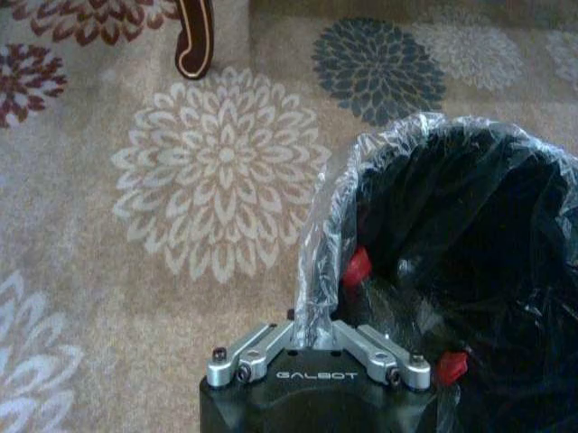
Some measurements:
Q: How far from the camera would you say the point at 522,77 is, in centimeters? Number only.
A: 85.9
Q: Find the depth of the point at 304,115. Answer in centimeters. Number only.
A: 69.7
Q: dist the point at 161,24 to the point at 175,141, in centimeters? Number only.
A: 32.6
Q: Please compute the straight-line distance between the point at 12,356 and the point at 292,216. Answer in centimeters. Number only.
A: 46.2
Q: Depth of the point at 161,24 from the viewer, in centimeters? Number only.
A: 78.1
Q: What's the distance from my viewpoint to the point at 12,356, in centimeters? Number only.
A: 42.4
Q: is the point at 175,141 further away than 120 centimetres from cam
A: No
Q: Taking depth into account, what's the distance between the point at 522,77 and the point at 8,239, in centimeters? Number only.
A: 126.4
